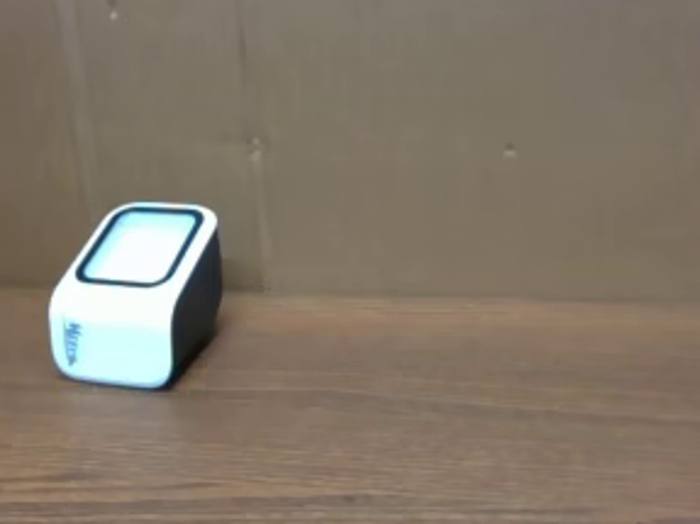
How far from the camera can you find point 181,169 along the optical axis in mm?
632

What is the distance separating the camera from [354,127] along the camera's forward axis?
1.973ft

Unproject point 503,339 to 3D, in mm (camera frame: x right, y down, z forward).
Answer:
(108, 56, 561)

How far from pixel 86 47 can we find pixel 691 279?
0.491 metres

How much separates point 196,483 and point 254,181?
0.278 m

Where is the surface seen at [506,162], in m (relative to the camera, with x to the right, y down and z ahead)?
(0.114, -0.072, 0.593)

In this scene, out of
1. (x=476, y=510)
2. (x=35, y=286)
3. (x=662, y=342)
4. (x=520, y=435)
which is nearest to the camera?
(x=476, y=510)

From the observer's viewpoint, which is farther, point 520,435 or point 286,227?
point 286,227

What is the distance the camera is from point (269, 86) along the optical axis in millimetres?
600

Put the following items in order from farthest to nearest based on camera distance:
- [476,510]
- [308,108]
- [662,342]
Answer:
[308,108] > [662,342] > [476,510]

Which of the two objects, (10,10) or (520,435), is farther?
(10,10)

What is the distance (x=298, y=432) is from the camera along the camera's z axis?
18.14 inches

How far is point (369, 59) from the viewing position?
583 millimetres

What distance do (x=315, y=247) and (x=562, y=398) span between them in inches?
9.37

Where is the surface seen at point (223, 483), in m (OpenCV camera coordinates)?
(-0.068, 0.120, 0.417)

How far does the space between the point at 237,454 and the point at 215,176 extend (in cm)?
26.3

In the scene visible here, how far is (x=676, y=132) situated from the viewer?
1.866ft

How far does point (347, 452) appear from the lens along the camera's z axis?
0.441m

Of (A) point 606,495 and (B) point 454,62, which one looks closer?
(A) point 606,495

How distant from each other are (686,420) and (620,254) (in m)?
0.172

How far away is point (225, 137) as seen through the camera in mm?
619

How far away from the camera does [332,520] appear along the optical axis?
38.6cm

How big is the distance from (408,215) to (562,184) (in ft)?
0.378
